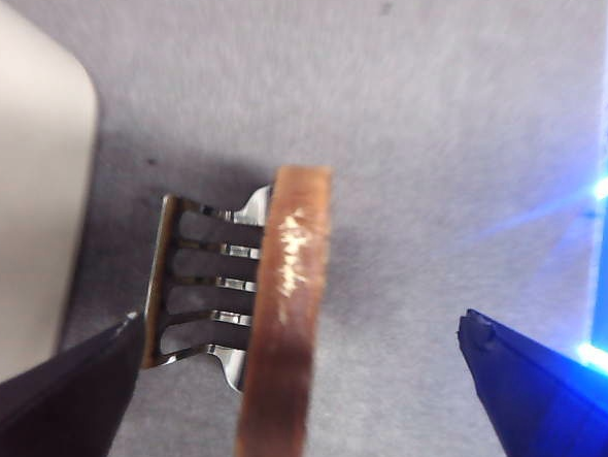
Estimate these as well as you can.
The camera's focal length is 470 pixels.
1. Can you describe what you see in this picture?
A blurry reddish-brown strip stands in front of a small shiny metal rack with several bars on a grey surface, with my dark gripper fingers on either side, a pale rounded object at the left and bright blue lights at the right.
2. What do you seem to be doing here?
Possibly reaching to grasp the brown strip
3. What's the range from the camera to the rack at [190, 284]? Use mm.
276
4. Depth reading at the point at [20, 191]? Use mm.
213
